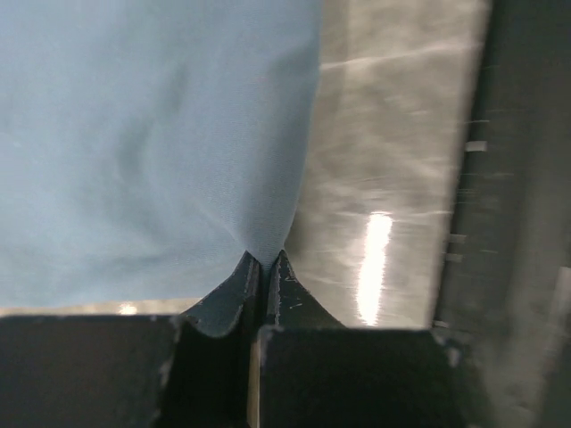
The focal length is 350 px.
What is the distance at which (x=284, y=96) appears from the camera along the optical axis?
188 mm

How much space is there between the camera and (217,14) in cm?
18.9

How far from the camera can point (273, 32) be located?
18.7cm

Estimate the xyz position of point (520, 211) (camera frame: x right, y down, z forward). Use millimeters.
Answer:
(133, -3, 194)

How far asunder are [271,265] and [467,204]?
133 millimetres

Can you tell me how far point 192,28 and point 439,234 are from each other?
18.1cm

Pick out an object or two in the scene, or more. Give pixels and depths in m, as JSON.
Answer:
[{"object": "tee", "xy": [151, 134], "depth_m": 0.204}]

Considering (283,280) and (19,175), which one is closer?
(283,280)

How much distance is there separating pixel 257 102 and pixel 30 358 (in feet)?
0.56

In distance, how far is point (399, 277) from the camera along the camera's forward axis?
0.20 meters

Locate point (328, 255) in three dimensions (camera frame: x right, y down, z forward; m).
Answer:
(0.026, 0.023, 0.207)

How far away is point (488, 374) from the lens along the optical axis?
0.21 meters

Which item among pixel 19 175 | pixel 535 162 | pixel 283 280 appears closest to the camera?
pixel 283 280

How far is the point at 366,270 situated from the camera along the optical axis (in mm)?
206

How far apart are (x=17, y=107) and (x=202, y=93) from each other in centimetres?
11.7

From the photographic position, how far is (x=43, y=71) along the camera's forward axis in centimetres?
20.4

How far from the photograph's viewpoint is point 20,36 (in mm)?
201

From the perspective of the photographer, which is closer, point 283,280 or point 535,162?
point 283,280
